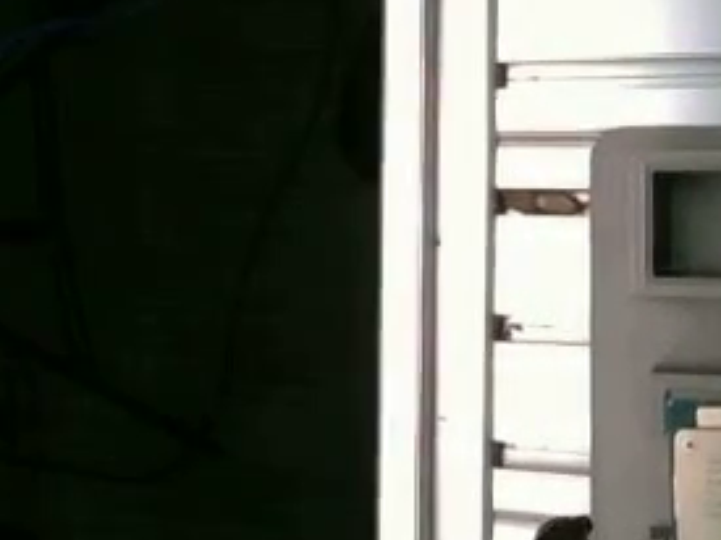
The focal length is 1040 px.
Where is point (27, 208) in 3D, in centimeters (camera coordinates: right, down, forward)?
(-40.6, -7.6, 126.6)

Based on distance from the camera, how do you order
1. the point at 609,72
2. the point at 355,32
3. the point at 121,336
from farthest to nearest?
the point at 121,336, the point at 355,32, the point at 609,72

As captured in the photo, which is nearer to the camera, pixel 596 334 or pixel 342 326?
pixel 596 334

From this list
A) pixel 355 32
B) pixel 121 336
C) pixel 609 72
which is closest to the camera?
pixel 609 72

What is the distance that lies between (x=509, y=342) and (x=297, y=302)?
85.4 centimetres

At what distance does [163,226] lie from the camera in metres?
1.211

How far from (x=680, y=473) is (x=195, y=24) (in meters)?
0.994

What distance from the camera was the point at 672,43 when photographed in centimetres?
30.0

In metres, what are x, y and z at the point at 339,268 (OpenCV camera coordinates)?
(-0.023, -0.003, 1.151)

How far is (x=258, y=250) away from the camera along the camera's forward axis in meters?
1.177

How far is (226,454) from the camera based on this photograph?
120.2 centimetres

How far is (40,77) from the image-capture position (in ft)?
4.103

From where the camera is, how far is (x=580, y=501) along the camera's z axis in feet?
1.038

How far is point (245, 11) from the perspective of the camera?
3.830 feet

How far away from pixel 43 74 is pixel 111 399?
40.0 cm

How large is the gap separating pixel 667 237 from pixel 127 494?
1.049 m

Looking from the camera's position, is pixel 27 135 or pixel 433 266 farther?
pixel 27 135

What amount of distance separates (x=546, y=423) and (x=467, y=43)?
0.388 feet

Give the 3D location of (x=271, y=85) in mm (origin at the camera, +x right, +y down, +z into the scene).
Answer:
(-101, -209, 1163)

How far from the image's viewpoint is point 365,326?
1145 mm

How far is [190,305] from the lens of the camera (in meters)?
1.207

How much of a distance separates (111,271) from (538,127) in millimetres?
987

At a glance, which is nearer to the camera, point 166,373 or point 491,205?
point 491,205
